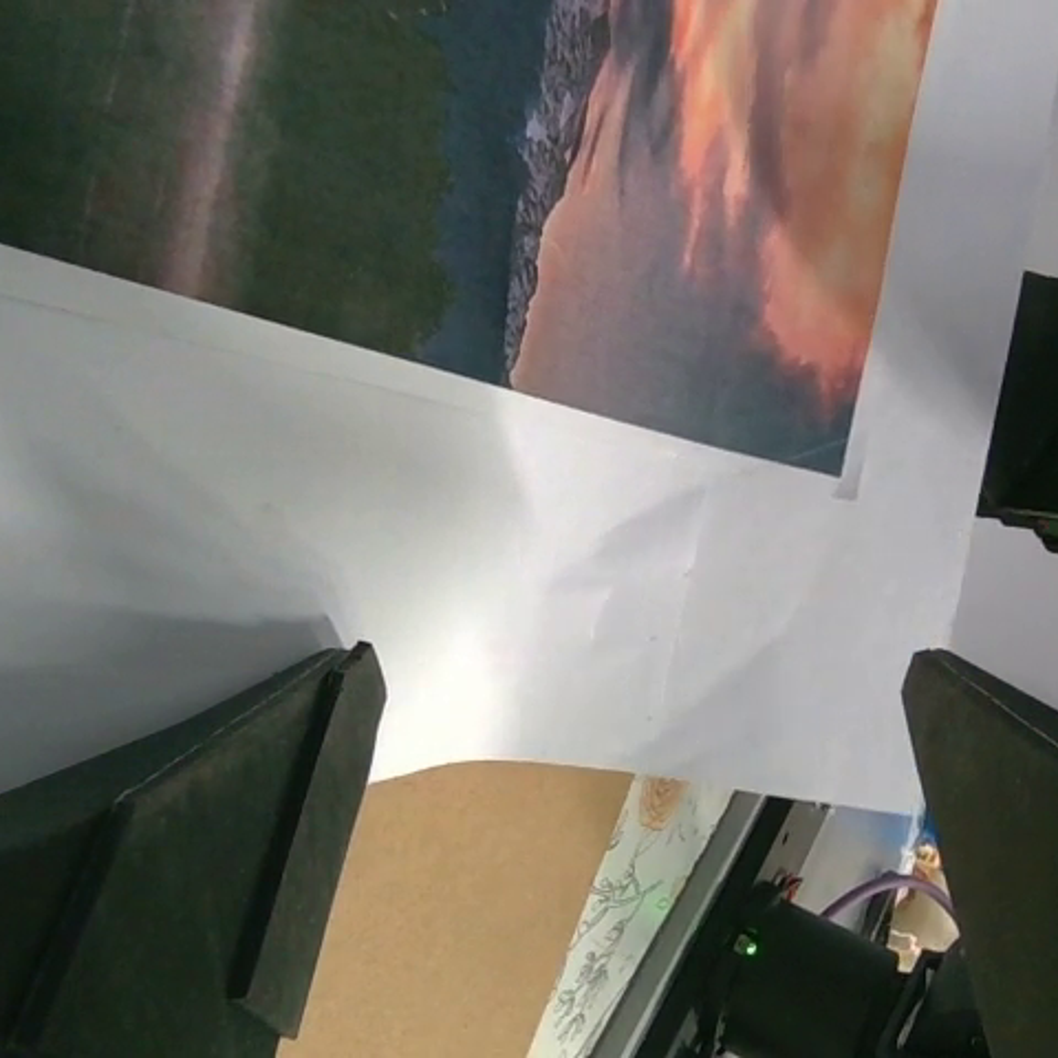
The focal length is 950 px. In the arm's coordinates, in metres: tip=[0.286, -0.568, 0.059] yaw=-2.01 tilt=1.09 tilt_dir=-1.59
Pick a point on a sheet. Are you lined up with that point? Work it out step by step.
Sheet: pixel (82, 490)
Going straight down, the gripper lands at: (450, 594)
Error right in the picture ≈ -0.053 m
Error up in the picture ≈ 0.042 m
Picture right, in the arm's axes = (cos(yaw), sin(yaw)) = (cos(-2.01), sin(-2.01)) = (-0.425, -0.905)
Picture up, in the arm's axes = (-sin(yaw), cos(yaw)) = (0.905, -0.425)
Move = error right * picture right + error up * picture up = -0.053 * (-0.425, -0.905) + 0.042 * (0.905, -0.425) = (0.061, 0.030) m
Target = tip + move = (0.286, -0.568) + (0.061, 0.030) = (0.347, -0.538) m
Length of the move = sqrt(0.061^2 + 0.030^2) = 0.068 m
Lined up (within 0.02 m)? 0.068 >= 0.02, so no
